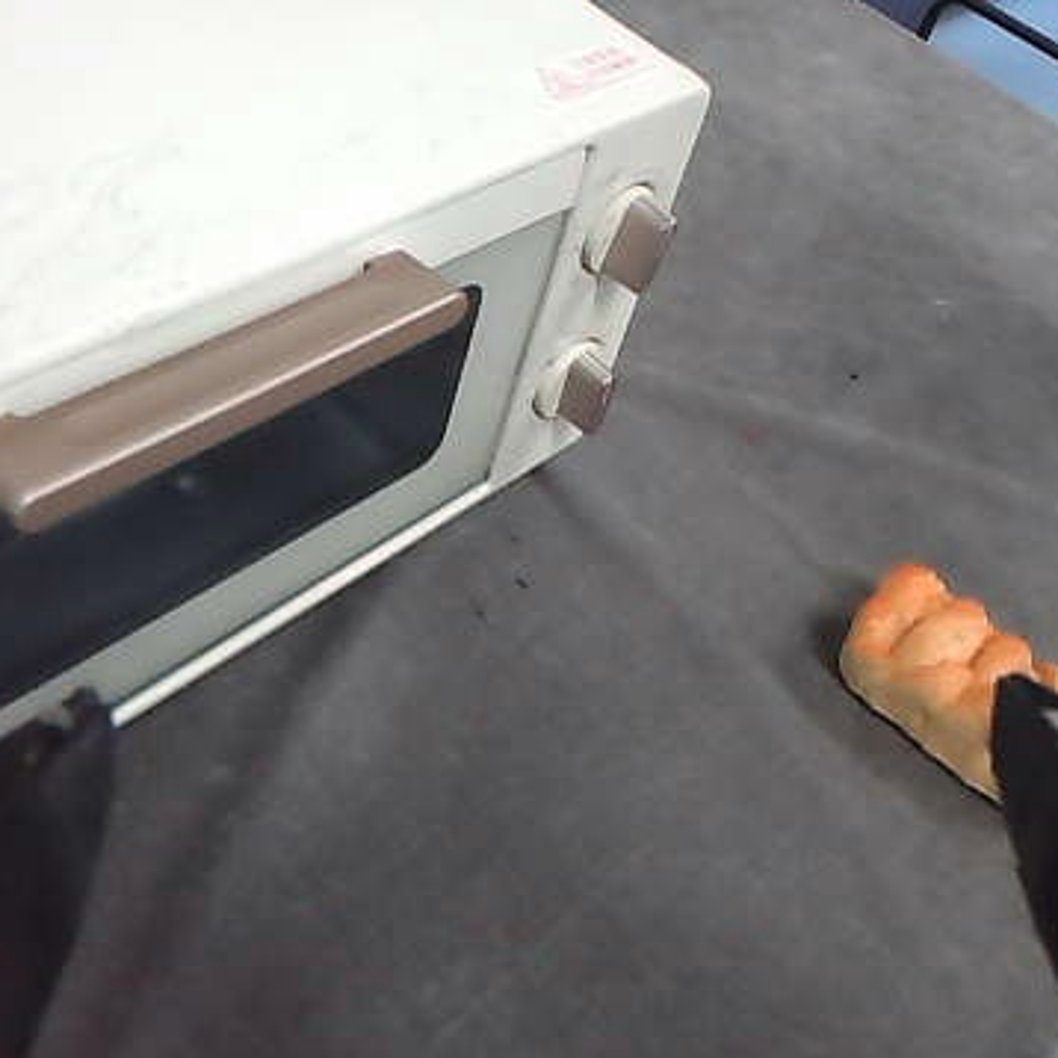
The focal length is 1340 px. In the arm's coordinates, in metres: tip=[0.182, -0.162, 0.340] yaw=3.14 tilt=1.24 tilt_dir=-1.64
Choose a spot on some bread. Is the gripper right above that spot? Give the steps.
Bread: at (950, 675)
Spot straight below the gripper: below the image
Gap right in the image: about 0.206 m
Gap up in the image: about 0.254 m
Image right, in the arm's axes = (cos(yaw), sin(yaw)) = (cos(3.14), sin(3.14)) = (-1.000, 0.002)
Image up, in the arm's axes = (-sin(yaw), cos(yaw)) = (-0.002, -1.000)
Move = gap right * image right + gap up * image up = 0.206 * (-1.000, 0.002) + 0.254 * (-0.002, -1.000) = (-0.207, -0.254) m
Target = tip + move = (0.182, -0.162) + (-0.207, -0.254) = (-0.025, -0.416) m
Distance to move = sqrt((-0.207)^2 + (-0.254)^2) = 0.328 m
Lined up (within 0.02 m)? 0.328 >= 0.02, so no
